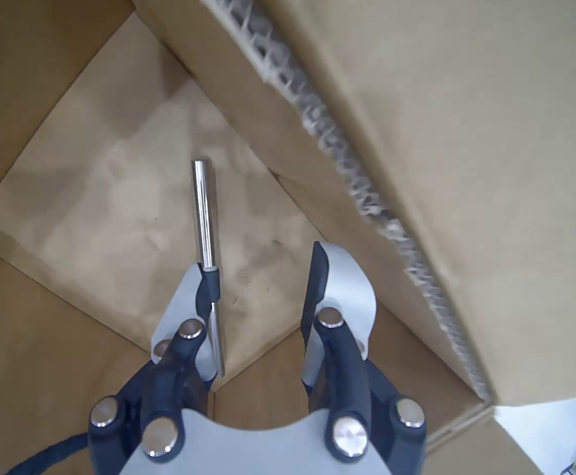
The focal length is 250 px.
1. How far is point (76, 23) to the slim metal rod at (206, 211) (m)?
0.13 m.
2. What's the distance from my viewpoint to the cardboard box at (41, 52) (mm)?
114 mm.
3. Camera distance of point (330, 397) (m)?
0.07 m.
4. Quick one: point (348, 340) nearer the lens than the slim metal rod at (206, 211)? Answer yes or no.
Yes.
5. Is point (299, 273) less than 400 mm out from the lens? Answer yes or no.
Yes.
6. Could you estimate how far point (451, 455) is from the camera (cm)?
15 cm.
